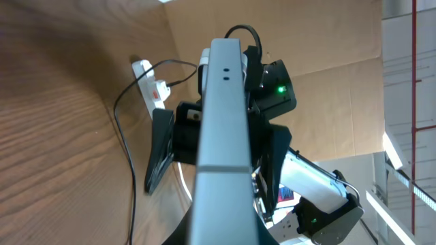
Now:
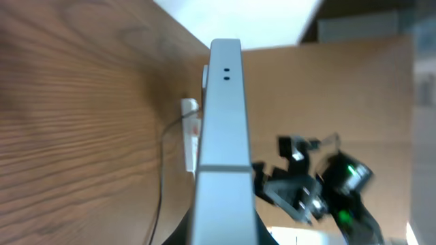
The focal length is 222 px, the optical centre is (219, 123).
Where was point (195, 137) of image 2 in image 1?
[159, 102]
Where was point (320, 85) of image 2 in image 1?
[284, 15]
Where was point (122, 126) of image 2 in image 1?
[52, 110]
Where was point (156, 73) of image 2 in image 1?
[84, 39]
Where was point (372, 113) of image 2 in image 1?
[341, 35]
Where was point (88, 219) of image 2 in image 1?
[38, 223]
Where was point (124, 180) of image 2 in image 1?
[76, 168]
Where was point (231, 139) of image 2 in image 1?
moved
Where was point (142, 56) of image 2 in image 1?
[54, 19]
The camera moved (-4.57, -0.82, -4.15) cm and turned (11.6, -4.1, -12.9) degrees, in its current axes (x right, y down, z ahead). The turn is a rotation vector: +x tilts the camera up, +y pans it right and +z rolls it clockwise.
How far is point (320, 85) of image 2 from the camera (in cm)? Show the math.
Same point in image 1: (284, 15)
Lens distortion: small
Corrected for the turn = (284, 15) rotated by (-11.6, 4.1, 12.9) degrees = (313, 82)
Disparity in x = 313 - 320 = -7 px, too small to triangulate
Estimated depth ≈ 91.8 cm
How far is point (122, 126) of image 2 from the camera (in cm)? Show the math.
Same point in image 1: (52, 110)
Lens distortion: small
Corrected for the turn = (52, 110) rotated by (-11.6, 4.1, 12.9) degrees = (78, 121)
Disparity in x = 78 - 122 = -44 px
Pixels from centre = 78 - 219 = -141 px
Depth = (focal length · move right - pixels from centre · move ahead) / disparity = (222 · (-4.57) - (-141) · (-4.15)) / (-44) = (-1014.54 - 585.15) / (-44) = -1599.69 / (-44) = 36.4 cm
